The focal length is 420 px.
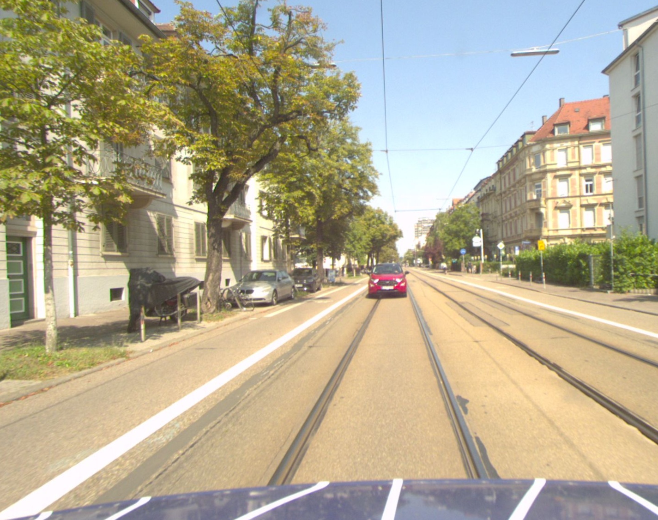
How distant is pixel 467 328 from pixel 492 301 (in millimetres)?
7507

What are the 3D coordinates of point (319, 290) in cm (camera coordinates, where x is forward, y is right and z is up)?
(2747, -35, -195)

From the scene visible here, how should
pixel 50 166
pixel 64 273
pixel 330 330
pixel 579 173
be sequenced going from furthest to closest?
1. pixel 579 173
2. pixel 64 273
3. pixel 330 330
4. pixel 50 166

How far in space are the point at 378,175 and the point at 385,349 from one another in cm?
2279

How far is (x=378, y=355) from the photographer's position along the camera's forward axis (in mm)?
7517

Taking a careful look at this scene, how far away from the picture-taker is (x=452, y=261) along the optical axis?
73.5 m

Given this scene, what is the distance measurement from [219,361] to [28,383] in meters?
2.62

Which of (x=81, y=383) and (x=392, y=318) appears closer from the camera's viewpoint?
(x=81, y=383)

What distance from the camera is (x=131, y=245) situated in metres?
17.5

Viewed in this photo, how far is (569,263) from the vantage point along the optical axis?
73.6 ft

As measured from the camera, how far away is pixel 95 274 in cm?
1553

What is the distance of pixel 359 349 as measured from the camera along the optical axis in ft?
26.9

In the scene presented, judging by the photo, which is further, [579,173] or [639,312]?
[579,173]

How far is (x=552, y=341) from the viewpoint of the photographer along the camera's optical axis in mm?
8065

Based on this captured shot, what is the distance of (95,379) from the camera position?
739cm

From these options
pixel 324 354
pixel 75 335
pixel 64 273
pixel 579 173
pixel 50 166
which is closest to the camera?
pixel 50 166

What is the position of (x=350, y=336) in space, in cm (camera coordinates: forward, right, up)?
(977, 58, -179)

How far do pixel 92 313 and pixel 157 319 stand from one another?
199 inches

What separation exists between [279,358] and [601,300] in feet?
48.7

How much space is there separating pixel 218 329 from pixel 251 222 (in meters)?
15.9

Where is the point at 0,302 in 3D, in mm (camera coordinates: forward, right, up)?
(11897, -7888, -1071)

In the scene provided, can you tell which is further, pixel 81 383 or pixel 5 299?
pixel 5 299

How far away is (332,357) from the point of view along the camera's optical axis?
25.1 feet
